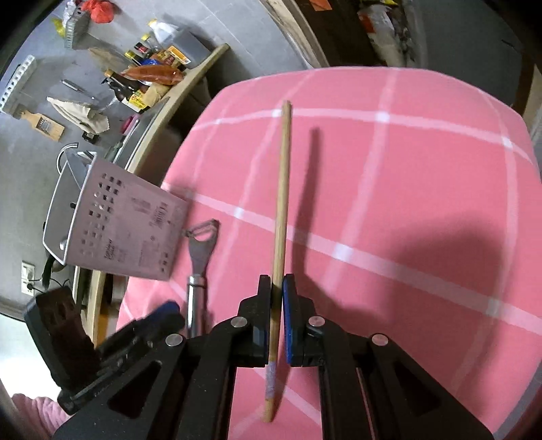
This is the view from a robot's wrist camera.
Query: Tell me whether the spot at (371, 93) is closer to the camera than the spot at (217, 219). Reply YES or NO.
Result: YES
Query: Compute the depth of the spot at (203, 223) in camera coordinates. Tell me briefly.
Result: The spot at (203, 223) lies at roughly 8.3in from the camera.
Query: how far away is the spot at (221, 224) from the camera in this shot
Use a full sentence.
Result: In this image, the depth of the spot at (221, 224) is roughly 7.6in.
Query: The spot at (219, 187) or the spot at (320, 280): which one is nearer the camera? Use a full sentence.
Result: Of the two, the spot at (219, 187) and the spot at (320, 280), the one nearest the camera is the spot at (320, 280).
